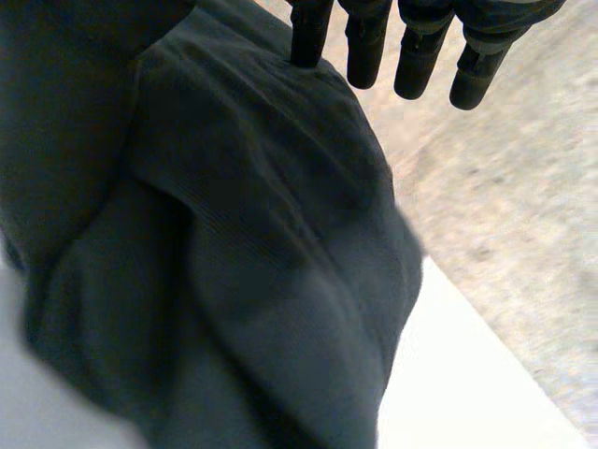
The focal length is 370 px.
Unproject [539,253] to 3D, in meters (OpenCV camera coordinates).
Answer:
(0.379, 0.049, 0.568)

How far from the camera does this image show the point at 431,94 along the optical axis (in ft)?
2.135

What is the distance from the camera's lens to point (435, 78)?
0.647 m

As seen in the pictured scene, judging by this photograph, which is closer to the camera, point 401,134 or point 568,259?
point 568,259

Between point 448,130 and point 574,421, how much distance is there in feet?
1.598

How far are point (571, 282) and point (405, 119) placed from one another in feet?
1.221

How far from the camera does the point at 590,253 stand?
1.765 feet

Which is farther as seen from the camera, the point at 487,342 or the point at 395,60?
the point at 395,60

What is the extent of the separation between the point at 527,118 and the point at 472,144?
0.286ft

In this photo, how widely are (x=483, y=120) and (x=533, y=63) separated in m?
0.110

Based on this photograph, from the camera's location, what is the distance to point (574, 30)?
556 mm

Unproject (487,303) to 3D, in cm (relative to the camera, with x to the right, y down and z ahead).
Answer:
(31.4, 13.5, 60.0)

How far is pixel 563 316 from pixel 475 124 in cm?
33.0

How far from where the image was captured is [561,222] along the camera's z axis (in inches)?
21.90

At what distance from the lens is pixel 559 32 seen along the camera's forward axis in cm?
56.4

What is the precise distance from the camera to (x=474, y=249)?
61.2cm

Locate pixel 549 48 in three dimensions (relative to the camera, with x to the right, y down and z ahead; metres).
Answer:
(0.397, -0.270, 0.569)

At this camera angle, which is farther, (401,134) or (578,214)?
(401,134)

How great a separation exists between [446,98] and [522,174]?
18.0cm

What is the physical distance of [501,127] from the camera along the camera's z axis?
1.960 feet

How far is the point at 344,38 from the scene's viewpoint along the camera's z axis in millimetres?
732
